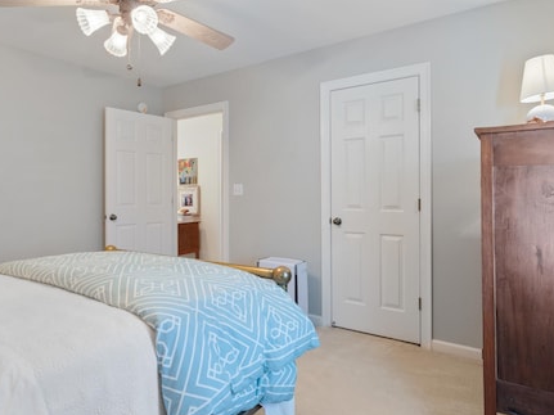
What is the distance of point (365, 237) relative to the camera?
125 inches

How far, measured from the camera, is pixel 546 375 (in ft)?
5.18

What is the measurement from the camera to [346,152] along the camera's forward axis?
3227 millimetres

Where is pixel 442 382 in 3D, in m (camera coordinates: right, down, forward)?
(0.97, 1.03, 2.44)

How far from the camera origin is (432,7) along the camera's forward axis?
8.63 ft

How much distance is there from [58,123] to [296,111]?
7.02 ft

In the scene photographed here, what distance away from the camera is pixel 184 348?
1.17 metres

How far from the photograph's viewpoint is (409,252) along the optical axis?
3004mm

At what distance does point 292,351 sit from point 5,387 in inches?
38.8

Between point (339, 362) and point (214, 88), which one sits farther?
point (214, 88)

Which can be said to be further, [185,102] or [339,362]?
[185,102]

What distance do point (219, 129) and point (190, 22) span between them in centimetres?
363

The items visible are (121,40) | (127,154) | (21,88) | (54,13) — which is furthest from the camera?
(127,154)

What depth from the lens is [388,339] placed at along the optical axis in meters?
3.10

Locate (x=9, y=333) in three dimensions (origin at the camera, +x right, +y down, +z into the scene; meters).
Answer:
(-0.76, 0.35, 1.07)

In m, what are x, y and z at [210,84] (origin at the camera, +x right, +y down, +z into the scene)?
(-0.70, -1.29, 3.97)

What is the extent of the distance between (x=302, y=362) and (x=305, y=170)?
1564 mm

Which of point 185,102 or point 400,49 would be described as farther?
point 185,102

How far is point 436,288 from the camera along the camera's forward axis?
9.53ft

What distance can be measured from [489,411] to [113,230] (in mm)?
3190

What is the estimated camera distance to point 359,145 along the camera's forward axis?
3.17 meters

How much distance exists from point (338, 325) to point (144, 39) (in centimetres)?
283

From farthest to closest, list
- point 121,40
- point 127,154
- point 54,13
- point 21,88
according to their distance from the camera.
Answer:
point 127,154, point 21,88, point 54,13, point 121,40
